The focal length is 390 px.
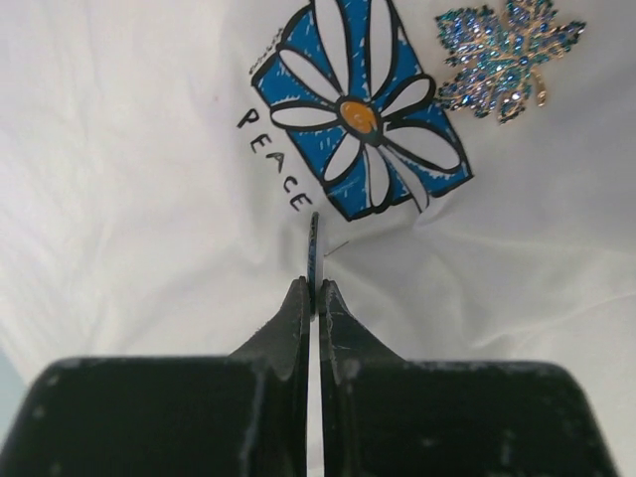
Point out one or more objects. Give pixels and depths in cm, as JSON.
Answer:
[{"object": "shirt", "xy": [120, 179], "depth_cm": 21.0}, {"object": "brooch", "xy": [507, 55], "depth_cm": 11.7}]

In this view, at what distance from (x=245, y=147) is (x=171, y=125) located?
4.3 cm

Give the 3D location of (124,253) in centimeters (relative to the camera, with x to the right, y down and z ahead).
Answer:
(-11.7, 0.7, 22.9)

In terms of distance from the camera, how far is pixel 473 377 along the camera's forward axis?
3.3 cm

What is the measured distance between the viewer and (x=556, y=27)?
11.0 centimetres

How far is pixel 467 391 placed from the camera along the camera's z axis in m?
0.033

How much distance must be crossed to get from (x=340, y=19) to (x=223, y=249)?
0.382 feet

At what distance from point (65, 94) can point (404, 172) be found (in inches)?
7.45

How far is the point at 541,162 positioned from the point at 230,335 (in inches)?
6.66

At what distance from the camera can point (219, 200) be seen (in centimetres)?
18.6

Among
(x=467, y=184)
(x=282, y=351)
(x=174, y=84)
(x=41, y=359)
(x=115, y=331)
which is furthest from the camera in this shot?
(x=41, y=359)

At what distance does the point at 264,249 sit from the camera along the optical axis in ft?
0.602

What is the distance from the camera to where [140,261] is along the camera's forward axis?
22.6cm

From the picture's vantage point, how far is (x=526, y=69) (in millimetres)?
116

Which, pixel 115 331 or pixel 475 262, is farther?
pixel 115 331

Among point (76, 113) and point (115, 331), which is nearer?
point (76, 113)

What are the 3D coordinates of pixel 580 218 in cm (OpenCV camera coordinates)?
(8.2, -0.7, 12.1)

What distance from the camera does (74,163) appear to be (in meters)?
0.223
